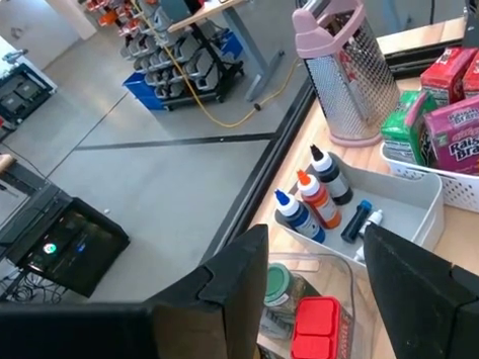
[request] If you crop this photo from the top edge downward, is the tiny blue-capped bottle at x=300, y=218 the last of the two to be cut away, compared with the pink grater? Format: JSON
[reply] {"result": "yes"}
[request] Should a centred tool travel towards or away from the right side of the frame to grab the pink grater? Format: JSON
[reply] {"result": "towards"}
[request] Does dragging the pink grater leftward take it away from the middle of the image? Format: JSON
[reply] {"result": "no"}
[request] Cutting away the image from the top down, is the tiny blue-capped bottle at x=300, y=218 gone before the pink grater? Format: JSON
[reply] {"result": "no"}
